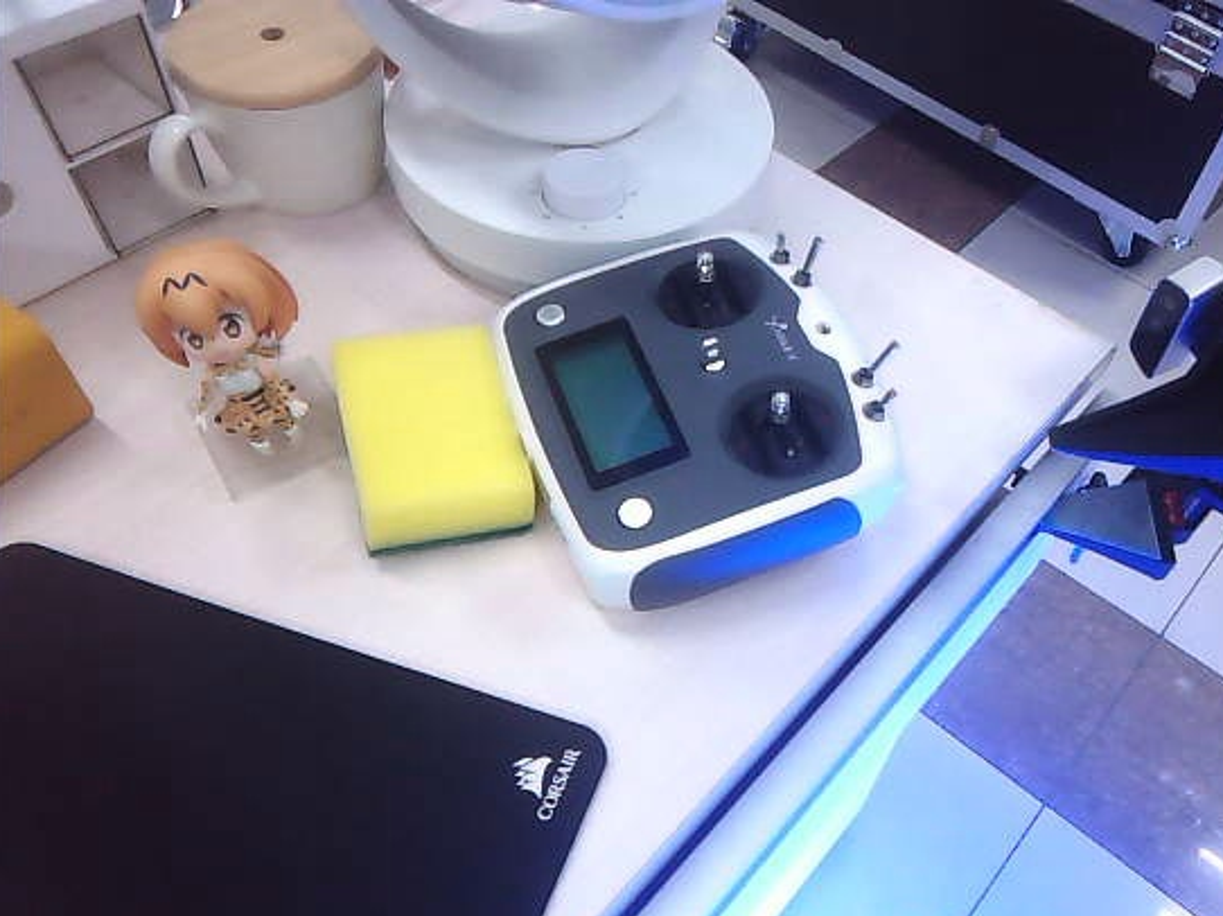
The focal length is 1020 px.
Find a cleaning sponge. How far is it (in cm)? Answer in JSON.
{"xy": [438, 463], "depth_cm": 43.1}
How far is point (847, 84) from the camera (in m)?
2.022
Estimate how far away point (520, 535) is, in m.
0.455
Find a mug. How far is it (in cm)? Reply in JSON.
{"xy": [303, 159], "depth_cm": 52.5}
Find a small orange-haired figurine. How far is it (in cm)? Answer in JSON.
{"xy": [213, 305], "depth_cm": 39.9}
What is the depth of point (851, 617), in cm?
44.6
